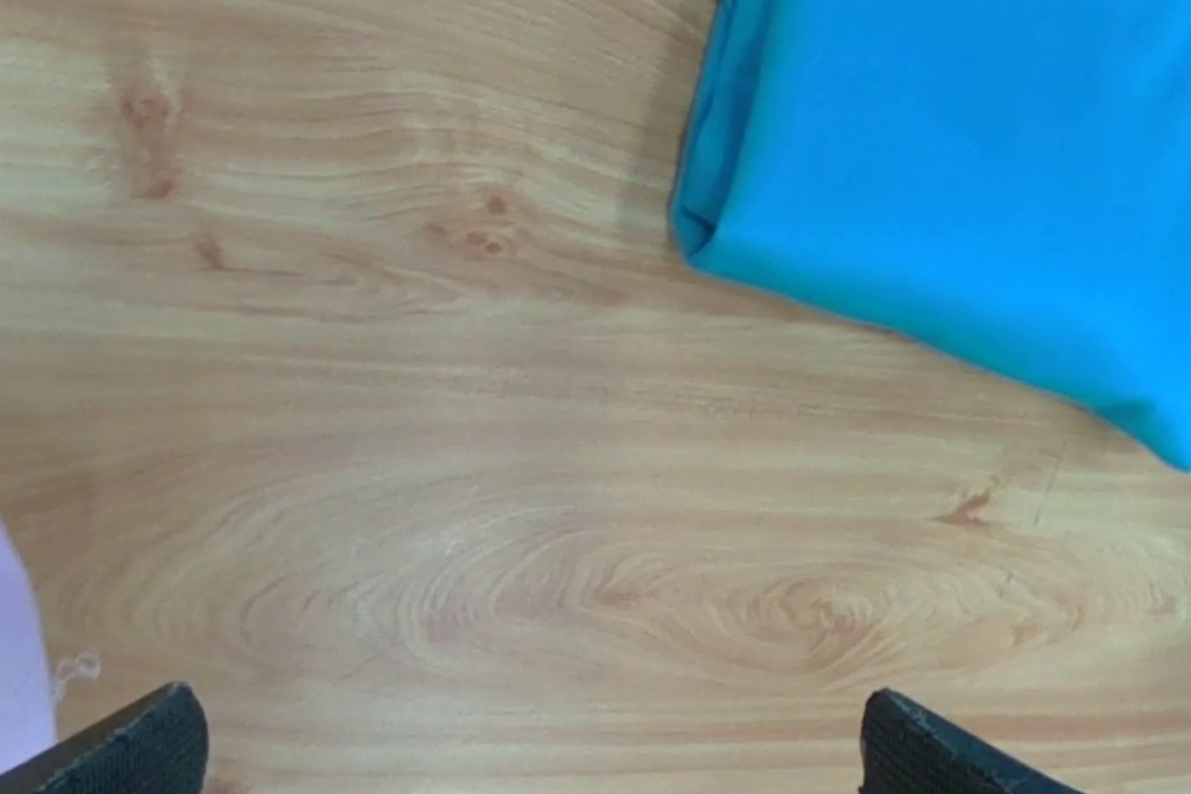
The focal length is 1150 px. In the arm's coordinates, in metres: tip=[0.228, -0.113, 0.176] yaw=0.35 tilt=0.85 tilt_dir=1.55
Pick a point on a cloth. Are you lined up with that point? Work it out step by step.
Cloth: at (978, 171)
Where the gripper would land if lowered vertically: (288, 576)
Error right in the picture ≈ 0.194 m
Error up in the picture ≈ 0.118 m
Picture right, in the arm's axes = (cos(yaw), sin(yaw)) = (cos(0.35), sin(0.35)) = (0.939, 0.343)
Picture up, in the arm's axes = (-sin(yaw), cos(yaw)) = (-0.343, 0.939)
Move = error right * picture right + error up * picture up = 0.194 * (0.939, 0.343) + 0.118 * (-0.343, 0.939) = (0.142, 0.177) m
Goal = tip + move = (0.228, -0.113) + (0.142, 0.177) = (0.370, 0.064) m
Length of the move = sqrt(0.142^2 + 0.177^2) = 0.227 m
Lined up (within 0.02 m)? 0.227 >= 0.02, so no
